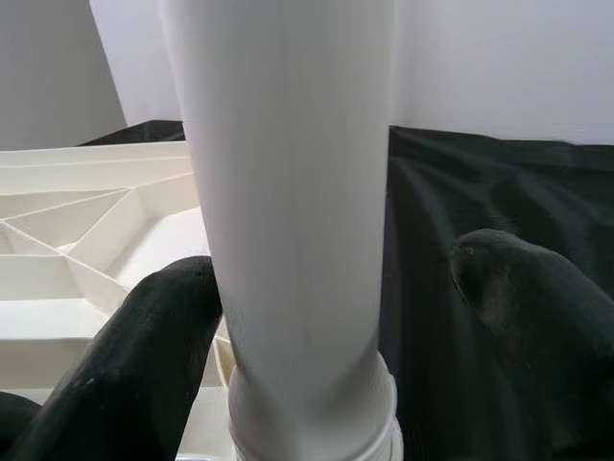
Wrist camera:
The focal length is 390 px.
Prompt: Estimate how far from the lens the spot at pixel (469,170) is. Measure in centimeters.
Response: roughly 49.2cm

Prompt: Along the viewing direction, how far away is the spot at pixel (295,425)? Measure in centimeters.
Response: roughly 7.9cm

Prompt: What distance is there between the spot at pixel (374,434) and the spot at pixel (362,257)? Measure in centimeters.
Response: roughly 4.2cm

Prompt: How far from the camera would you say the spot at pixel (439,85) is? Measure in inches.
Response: roughly 19.2in

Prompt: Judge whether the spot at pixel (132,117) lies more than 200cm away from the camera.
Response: no

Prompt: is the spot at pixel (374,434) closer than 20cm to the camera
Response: yes

